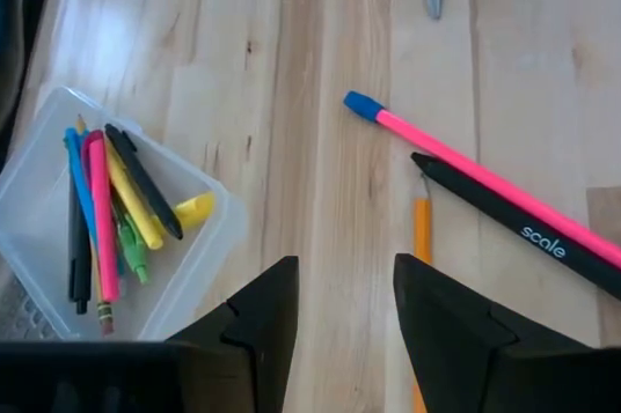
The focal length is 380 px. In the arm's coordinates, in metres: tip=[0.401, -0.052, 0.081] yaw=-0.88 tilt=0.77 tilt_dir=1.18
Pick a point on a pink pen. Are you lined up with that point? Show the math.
Pink pen: pixel (508, 187)
Spot straight below the gripper: (407, 297)
Gap right in the picture ≈ 0.050 m
Gap up in the picture ≈ 0.047 m
Picture right, in the arm's axes = (cos(yaw), sin(yaw)) = (cos(-0.88), sin(-0.88)) = (0.637, -0.771)
Picture up, in the arm's axes = (-sin(yaw), cos(yaw)) = (0.771, 0.637)
Move = gap right × picture right + gap up × picture up = 0.050 × (0.637, -0.771) + 0.047 × (0.771, 0.637) = (0.068, -0.009) m
New position = tip + move = (0.401, -0.052) + (0.068, -0.009) = (0.469, -0.061) m
Distance to move = √(0.068² + (-0.009)²) = 0.069 m
Lined up (within 0.02 m)? 0.069 ≥ 0.02, so no
